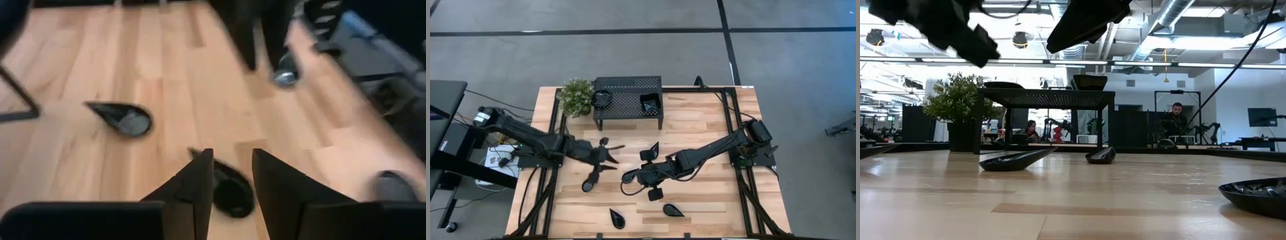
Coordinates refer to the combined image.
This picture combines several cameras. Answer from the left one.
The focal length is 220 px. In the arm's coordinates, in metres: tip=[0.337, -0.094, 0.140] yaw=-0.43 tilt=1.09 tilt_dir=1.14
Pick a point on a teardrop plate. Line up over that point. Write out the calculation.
Teardrop plate: pixel (229, 193)
Where the gripper would land: (225, 237)
Gap right in the image ≈ 0.005 m
Gap up in the image ≈ 0.042 m
Image right, in the arm's axes = (cos(yaw), sin(yaw)) = (cos(-0.43), sin(-0.43)) = (0.909, -0.417)
Image up, in the arm's axes = (-sin(yaw), cos(yaw)) = (0.417, 0.909)
Move = gap right · image right + gap up · image up = 0.005 · (0.909, -0.417) + 0.042 · (0.417, 0.909) = (0.022, 0.036) m
Target = tip + move = (0.337, -0.094) + (0.022, 0.036) = (0.359, -0.058) m
Distance to move = √(0.022² + 0.036²) = 0.042 m
Lined up before the move (within 0.02 m)? 0.042 ≥ 0.02, so no
